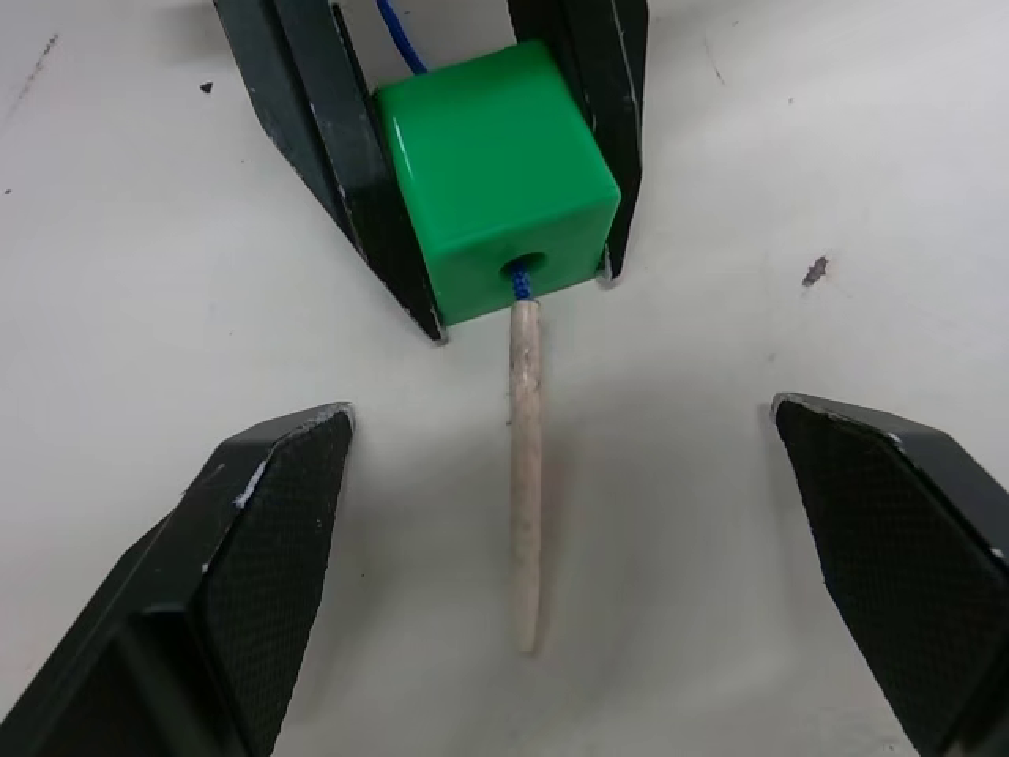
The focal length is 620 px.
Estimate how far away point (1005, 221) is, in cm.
11.6
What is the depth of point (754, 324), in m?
0.11
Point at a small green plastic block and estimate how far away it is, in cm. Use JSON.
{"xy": [506, 180], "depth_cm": 8.4}
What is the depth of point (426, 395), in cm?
10.2
